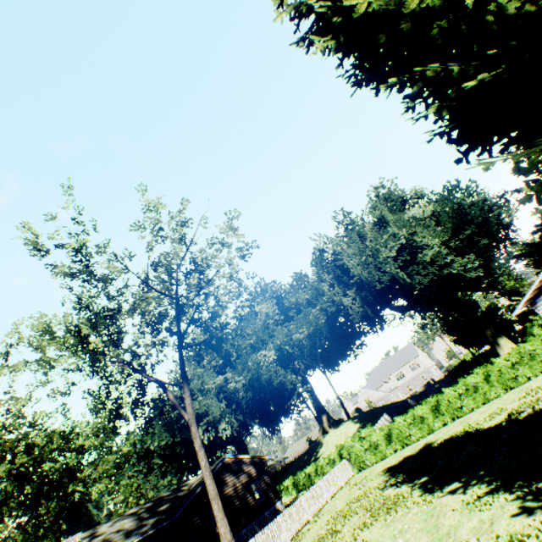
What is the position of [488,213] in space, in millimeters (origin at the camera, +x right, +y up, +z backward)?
(23671, 6229, -29531)

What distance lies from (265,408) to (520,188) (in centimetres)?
4021

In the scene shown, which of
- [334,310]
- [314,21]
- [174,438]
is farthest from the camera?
[174,438]

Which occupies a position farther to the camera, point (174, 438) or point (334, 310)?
point (174, 438)

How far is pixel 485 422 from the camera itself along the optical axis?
14.9 metres

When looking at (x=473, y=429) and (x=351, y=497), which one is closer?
(x=473, y=429)

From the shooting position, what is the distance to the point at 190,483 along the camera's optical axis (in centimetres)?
2714

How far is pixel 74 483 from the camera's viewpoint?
1234 inches

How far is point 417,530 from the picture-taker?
8.60 meters

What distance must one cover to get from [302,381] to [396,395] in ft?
117

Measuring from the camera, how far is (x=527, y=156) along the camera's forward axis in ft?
15.2

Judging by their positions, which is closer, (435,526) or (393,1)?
(393,1)

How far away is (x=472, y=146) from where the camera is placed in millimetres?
7316

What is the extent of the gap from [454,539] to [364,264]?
20.7m

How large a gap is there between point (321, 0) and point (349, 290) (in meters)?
27.3

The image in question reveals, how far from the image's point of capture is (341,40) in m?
8.89

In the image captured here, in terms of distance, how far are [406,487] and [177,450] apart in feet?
99.9

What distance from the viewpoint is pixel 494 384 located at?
734 inches

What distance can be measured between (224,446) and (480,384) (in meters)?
30.7

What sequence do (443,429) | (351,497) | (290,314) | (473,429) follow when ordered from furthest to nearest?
(290,314)
(443,429)
(351,497)
(473,429)

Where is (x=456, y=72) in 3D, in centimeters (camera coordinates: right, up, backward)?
(450, 481, -656)

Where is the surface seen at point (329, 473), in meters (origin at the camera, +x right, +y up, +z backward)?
(4.56, -15.94, -21.30)

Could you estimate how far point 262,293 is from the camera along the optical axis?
57.0 m
